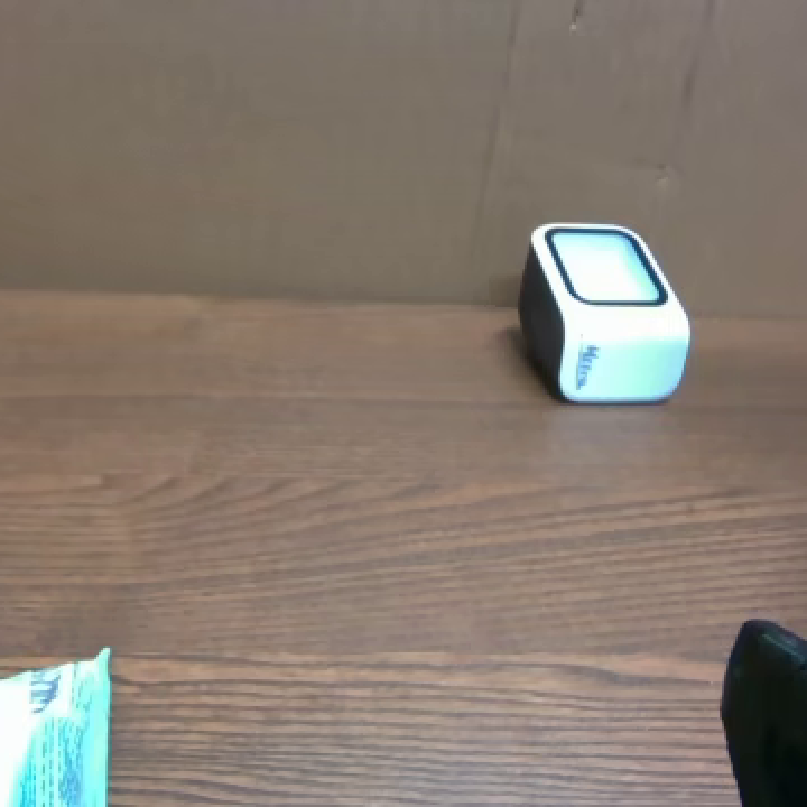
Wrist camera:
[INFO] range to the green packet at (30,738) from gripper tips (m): 0.179
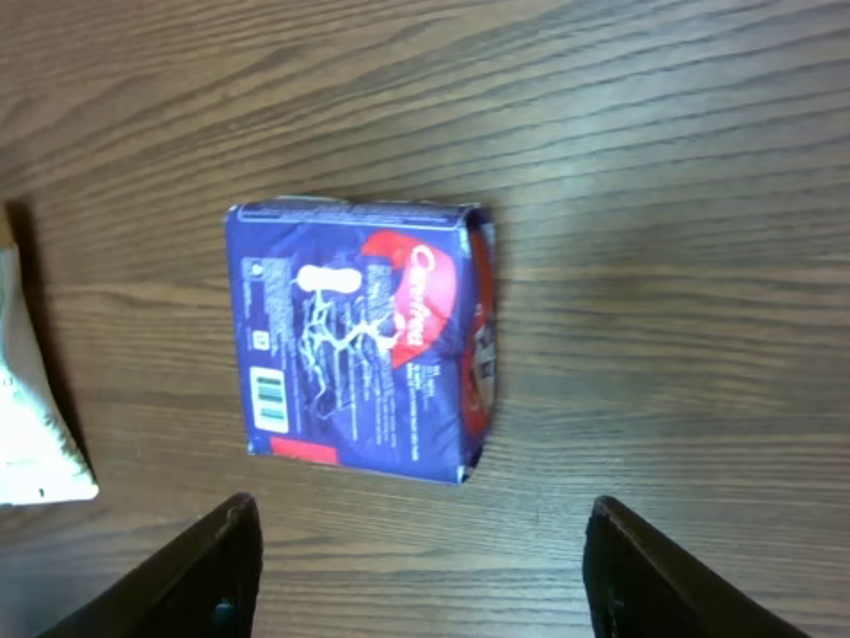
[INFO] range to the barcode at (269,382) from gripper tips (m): 0.197
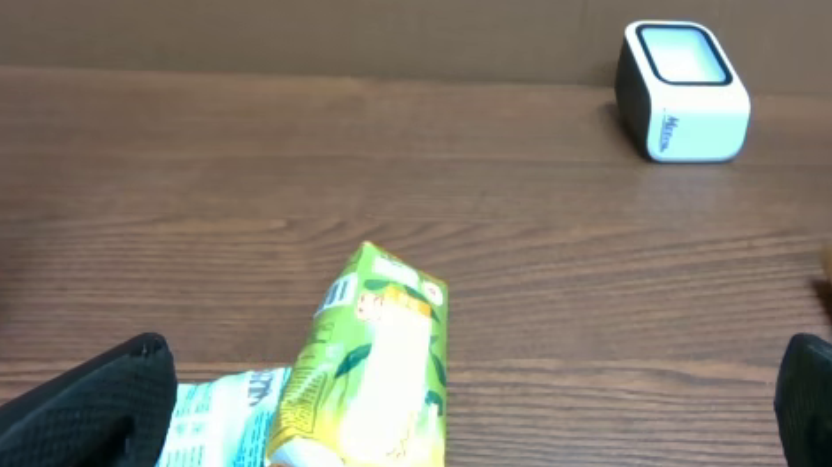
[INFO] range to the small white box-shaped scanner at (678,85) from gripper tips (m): 0.439
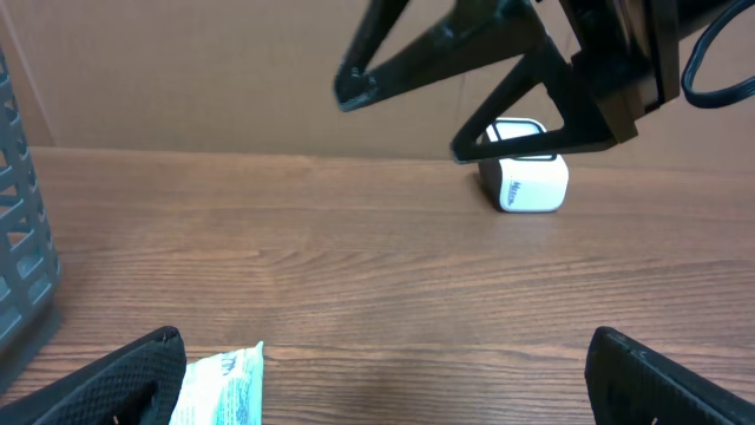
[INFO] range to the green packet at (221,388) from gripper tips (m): 0.179
